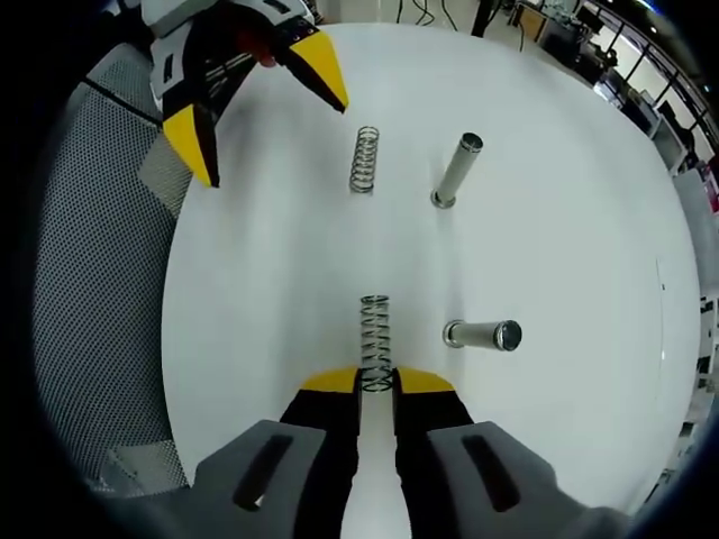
<question>If you measured straight from point (381,258) to the pin located at (483,332) with a ruler, what would you get?</question>
<answer>7.5 centimetres</answer>
<question>In terms of distance to the camera, which is greater: point (388,323) or the pin located at (483,332)?</question>
<answer>point (388,323)</answer>
<question>Compute the depth of point (292,163) in camera coordinates.</question>
<answer>16.2 centimetres</answer>
<question>Compared with point (326,96), is point (467,395) closer to the camera? Write 1 for yes and 0 for no.</question>
<answer>0</answer>
<question>Checking: how far is point (381,258) from my camera right now?</question>
<answer>14.1 centimetres</answer>
